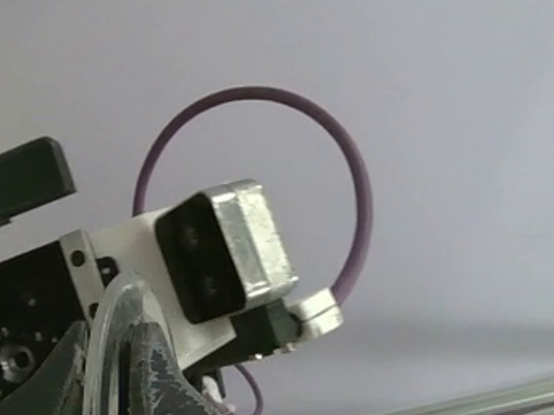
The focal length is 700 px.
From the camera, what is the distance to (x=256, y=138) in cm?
72.3

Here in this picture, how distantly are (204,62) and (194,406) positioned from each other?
632 mm

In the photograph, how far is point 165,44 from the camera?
694 millimetres

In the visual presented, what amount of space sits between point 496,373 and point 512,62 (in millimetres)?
333

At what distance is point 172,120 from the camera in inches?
27.93

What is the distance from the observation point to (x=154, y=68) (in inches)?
27.50

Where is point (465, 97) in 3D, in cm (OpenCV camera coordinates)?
(18.2, -10.9, 72.9)

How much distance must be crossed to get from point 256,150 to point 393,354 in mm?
272

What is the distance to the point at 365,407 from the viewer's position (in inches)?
31.63

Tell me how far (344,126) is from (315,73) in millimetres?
62

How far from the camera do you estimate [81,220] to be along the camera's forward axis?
728 mm

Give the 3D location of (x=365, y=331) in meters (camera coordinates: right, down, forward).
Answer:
(0.093, 0.136, 0.782)

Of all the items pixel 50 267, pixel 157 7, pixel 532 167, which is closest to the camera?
pixel 50 267

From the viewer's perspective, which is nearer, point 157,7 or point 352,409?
point 157,7

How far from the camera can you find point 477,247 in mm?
767

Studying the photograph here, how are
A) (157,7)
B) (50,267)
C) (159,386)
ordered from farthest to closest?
(157,7)
(50,267)
(159,386)

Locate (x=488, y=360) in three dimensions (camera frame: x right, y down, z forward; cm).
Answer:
(22.4, 16.7, 79.9)

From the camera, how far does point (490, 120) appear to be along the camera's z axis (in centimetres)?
73.6

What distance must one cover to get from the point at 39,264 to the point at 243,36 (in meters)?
0.491

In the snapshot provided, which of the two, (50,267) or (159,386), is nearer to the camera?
(159,386)

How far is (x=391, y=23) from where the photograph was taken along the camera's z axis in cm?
70.7

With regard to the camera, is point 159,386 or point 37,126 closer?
point 159,386

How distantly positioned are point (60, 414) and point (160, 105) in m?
0.639
